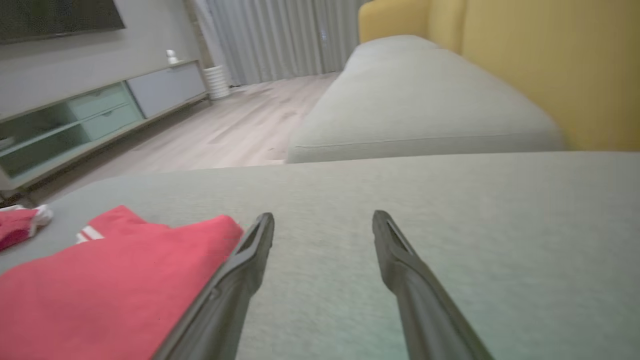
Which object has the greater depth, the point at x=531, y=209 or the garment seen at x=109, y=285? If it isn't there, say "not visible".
The point at x=531, y=209.
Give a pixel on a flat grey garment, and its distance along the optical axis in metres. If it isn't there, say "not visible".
not visible
